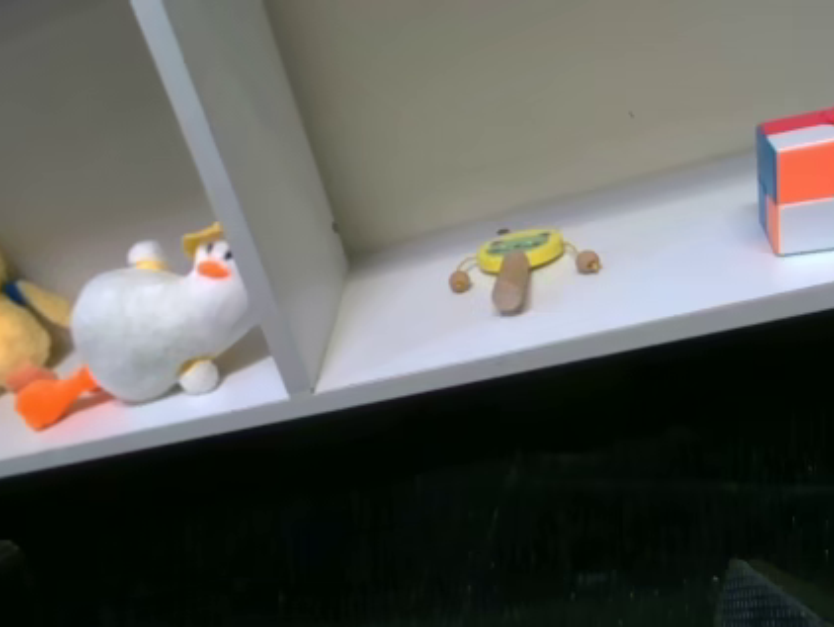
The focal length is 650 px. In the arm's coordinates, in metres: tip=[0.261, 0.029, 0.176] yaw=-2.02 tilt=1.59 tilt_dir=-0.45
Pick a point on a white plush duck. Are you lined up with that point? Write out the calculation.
White plush duck: at (155, 323)
Spot straight below the gripper: below the image
Error right in the image ≈ -0.120 m
Error up in the image ≈ 0.239 m
Image right, in the arm's axes = (cos(yaw), sin(yaw)) = (cos(-2.02), sin(-2.02)) = (-0.434, -0.901)
Image up, in the arm's axes = (-sin(yaw), cos(yaw)) = (0.901, -0.434)
Move = error right × image right + error up × image up = -0.120 × (-0.434, -0.901) + 0.239 × (0.901, -0.434) = (0.267, 0.004) m
Target = tip + move = (0.261, 0.029) + (0.267, 0.004) = (0.528, 0.033) m
Distance to move = √(0.267² + 0.004²) = 0.267 m
Lined up (within 0.02 m)? 0.267 ≥ 0.02, so no
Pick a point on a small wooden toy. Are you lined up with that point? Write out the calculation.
Small wooden toy: at (512, 266)
Spot straight below the gripper: below the image
Error right in the image ≈ 0.071 m
Error up in the image ≈ 0.270 m
Image right, in the arm's axes = (cos(yaw), sin(yaw)) = (cos(-2.02), sin(-2.02)) = (-0.434, -0.901)
Image up, in the arm's axes = (-sin(yaw), cos(yaw)) = (0.901, -0.434)
Move = error right × image right + error up × image up = 0.071 × (-0.434, -0.901) + 0.270 × (0.901, -0.434) = (0.212, -0.181) m
Target = tip + move = (0.261, 0.029) + (0.212, -0.181) = (0.473, -0.152) m
Distance to move = √(0.212² + (-0.181)²) = 0.279 m
Lined up (within 0.02 m)? 0.279 ≥ 0.02, so no
